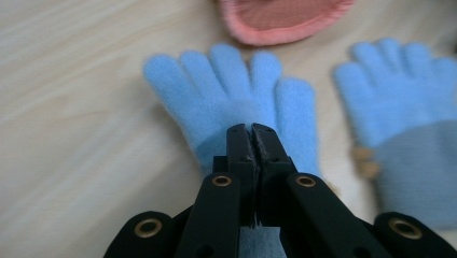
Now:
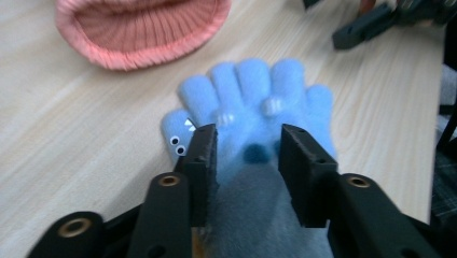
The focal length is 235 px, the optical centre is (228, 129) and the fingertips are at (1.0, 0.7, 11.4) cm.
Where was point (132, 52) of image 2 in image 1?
[265, 30]
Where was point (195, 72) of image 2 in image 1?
[311, 55]
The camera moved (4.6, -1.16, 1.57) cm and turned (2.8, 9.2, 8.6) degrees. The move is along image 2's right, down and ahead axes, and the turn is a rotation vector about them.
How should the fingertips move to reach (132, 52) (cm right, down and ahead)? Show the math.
In image 1: (265, 30)
Lens distortion: small
With the camera's turn undone = (265, 30) rotated by (-2.8, -9.2, -8.6) degrees = (213, 42)
Disparity in x = 213 - 132 = 81 px
Pixels from centre = 213 - 228 = -15 px
Depth = (focal length * move right - pixels from centre * move ahead) / disparity = (235 * 4.6 - (-15) * 1.57) / 81 = (1081 - (-23.55)) / 81 = 1104.55 / 81 = 13.6 cm
Right of the camera = (x - centre x) * depth / focal length = (132 - 228) * 13.6 / 235 = -5.6 cm
Down from the camera = (y - centre y) * depth / focal length = (52 - 129) * 13.6 / 235 = -4.5 cm
Offset = (right, down, depth) - fingertips = (-5.6, -4.5, 13.6) - (1.0, 0.7, 11.4) = (-6.6, -5.2, 2.2) cm
Is that point where the fingertips would close? no
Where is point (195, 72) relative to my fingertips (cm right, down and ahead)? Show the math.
In image 1: (311, 55)
Lens distortion: small
With the camera's turn undone = (311, 55) rotated by (-2.8, -9.2, -8.6) degrees = (259, 62)
Disparity in x = 259 - 195 = 64 px
Pixels from centre = 259 - 228 = 31 px
Depth = (focal length * move right - pixels from centre * move ahead) / disparity = (235 * 4.6 - 31 * 1.57) / 64 = (1081 - 48.67) / 64 = 1032.33 / 64 = 16.1 cm
Right of the camera = (x - centre x) * depth / focal length = (195 - 228) * 16.1 / 235 = -2.3 cm
Down from the camera = (y - centre y) * depth / focal length = (72 - 129) * 16.1 / 235 = -3.9 cm
Offset = (right, down, depth) - fingertips = (-2.3, -3.9, 16.1) - (1.0, 0.7, 11.4) = (-3.3, -4.6, 4.7) cm
Is that point where the fingertips would close? no
